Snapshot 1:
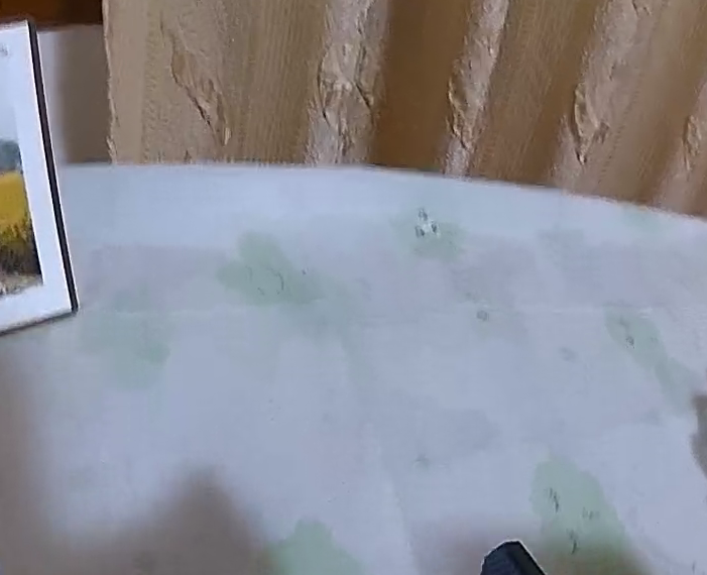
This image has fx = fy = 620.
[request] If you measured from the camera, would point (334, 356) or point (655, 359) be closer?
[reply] Point (334, 356)
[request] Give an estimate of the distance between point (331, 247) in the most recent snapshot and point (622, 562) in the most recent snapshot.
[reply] 229 millimetres
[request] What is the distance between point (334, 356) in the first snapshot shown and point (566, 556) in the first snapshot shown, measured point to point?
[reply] 138 millimetres
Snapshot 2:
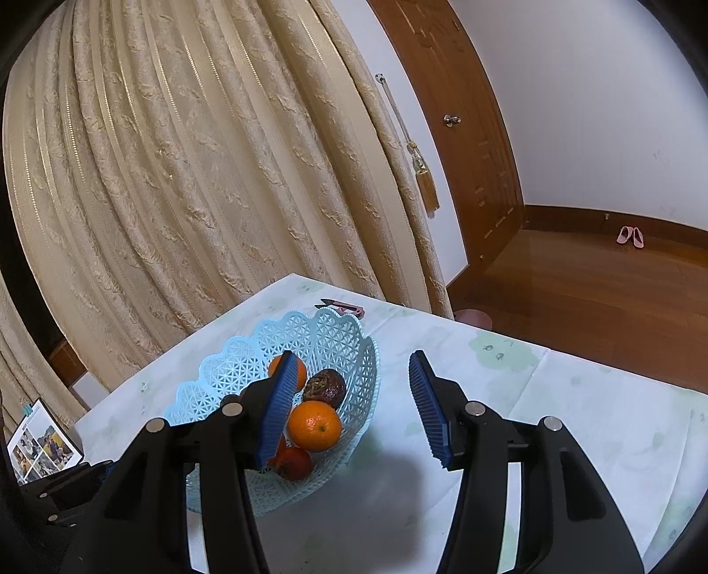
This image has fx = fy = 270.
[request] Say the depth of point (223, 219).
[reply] 684 millimetres
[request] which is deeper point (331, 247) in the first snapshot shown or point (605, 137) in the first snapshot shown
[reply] Point (605, 137) in the first snapshot shown
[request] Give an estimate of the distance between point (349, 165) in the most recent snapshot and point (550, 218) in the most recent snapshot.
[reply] 1896 millimetres
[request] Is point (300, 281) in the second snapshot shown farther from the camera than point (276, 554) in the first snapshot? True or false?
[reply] True
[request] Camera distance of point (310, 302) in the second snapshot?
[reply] 417 millimetres
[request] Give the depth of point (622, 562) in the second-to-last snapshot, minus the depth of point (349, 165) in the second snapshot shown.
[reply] -557 millimetres
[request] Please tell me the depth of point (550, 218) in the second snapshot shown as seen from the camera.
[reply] 1724 millimetres
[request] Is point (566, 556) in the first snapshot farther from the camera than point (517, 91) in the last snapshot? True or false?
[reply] False
